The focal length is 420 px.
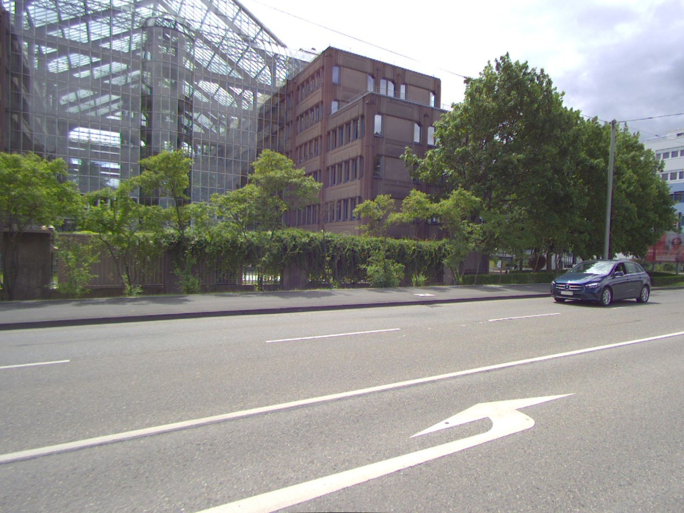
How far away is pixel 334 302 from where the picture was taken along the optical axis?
1210 centimetres

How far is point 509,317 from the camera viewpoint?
10.5 m

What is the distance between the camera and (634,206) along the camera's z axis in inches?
1283

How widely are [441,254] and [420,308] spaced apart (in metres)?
10.7

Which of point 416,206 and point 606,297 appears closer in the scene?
point 606,297

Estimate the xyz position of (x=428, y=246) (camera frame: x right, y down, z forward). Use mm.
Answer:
(4514, -533, 21878)

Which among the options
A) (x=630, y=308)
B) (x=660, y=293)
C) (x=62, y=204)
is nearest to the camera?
(x=62, y=204)

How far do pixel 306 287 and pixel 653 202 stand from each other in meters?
31.9

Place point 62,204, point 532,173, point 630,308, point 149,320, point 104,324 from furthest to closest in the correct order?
point 532,173 → point 630,308 → point 62,204 → point 149,320 → point 104,324

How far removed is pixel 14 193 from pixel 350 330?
9.78 m

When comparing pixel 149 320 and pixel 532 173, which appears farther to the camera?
pixel 532 173

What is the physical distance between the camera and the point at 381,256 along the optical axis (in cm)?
1790

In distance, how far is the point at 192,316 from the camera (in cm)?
972

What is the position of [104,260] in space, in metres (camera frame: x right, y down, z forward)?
(-8.57, 0.14, 15.18)

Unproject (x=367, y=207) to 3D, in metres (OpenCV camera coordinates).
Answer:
(1.04, -1.95, 17.36)

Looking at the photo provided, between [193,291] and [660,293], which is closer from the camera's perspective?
[193,291]

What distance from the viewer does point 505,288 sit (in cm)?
1743

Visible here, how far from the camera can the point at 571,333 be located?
8.41 m

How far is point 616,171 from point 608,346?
1005 inches

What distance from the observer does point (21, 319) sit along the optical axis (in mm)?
8377

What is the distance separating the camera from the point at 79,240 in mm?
14964

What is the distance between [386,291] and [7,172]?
11.7 m

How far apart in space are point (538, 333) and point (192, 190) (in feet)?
150
